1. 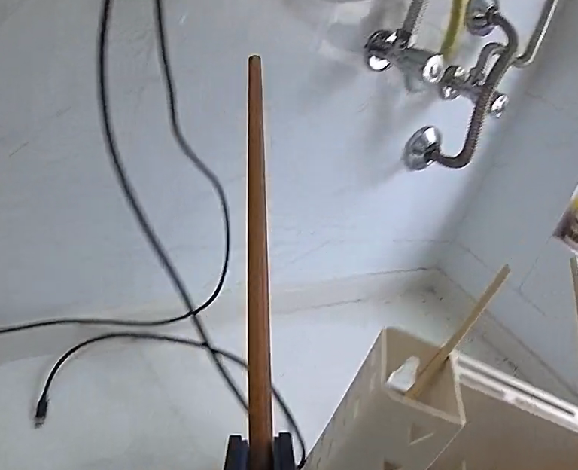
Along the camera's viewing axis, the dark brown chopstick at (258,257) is 15 cm out.
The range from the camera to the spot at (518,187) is 70 cm.
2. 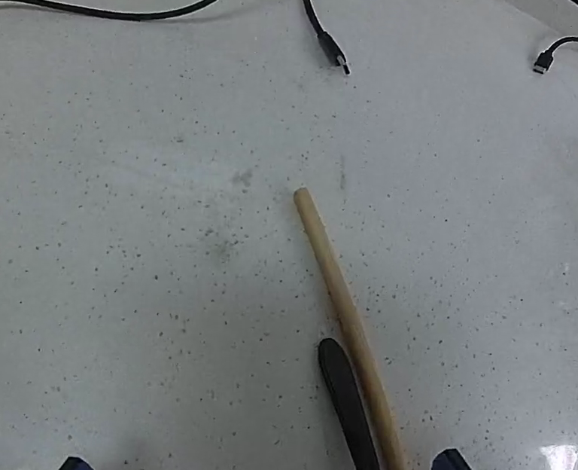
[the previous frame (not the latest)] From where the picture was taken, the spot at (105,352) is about 43 cm away.
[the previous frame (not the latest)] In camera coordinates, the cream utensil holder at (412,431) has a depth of 25 cm.
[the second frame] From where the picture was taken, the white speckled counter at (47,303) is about 15 cm away.
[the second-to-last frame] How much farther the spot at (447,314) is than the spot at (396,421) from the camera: 51 cm.
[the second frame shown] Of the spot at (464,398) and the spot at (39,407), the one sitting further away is the spot at (464,398).
